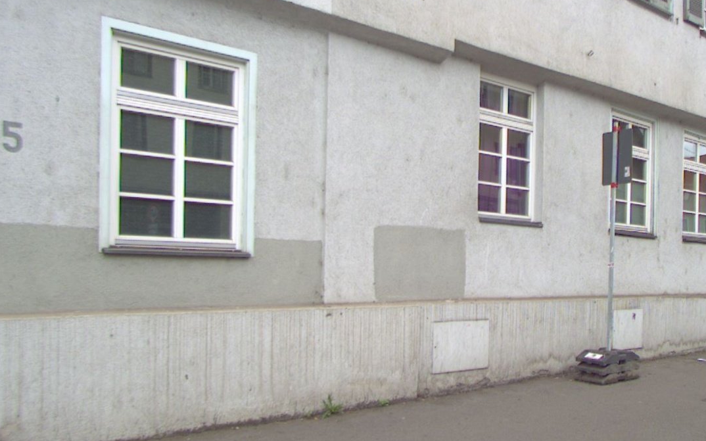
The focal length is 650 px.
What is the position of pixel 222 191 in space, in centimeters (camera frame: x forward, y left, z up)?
(576, 109, 23)

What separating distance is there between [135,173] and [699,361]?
7.77m

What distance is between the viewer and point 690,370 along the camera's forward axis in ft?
25.9

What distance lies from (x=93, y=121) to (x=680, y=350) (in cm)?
837

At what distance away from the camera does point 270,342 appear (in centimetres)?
560

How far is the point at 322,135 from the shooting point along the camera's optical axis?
6198 millimetres

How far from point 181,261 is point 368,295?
1814 mm

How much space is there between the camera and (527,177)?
26.4ft

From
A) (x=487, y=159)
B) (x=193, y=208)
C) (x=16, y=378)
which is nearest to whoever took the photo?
(x=16, y=378)

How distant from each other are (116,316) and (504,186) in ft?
14.9

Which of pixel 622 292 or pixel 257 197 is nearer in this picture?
pixel 257 197

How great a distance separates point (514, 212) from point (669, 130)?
358 cm

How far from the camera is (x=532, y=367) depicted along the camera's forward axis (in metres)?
7.43

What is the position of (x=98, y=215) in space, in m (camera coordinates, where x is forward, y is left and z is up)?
(5.13, 1.88, 0.02)

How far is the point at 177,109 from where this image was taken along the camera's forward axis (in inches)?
219

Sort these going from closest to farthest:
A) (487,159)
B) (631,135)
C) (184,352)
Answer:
(184,352)
(487,159)
(631,135)

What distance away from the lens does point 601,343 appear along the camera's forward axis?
321 inches

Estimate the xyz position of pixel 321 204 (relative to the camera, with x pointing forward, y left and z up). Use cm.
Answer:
(616, 28, 14)

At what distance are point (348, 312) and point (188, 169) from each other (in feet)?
6.02

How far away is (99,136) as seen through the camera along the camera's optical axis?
5169 mm

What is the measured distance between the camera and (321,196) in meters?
6.17

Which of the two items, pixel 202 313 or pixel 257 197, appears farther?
pixel 257 197

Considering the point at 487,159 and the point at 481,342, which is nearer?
the point at 481,342
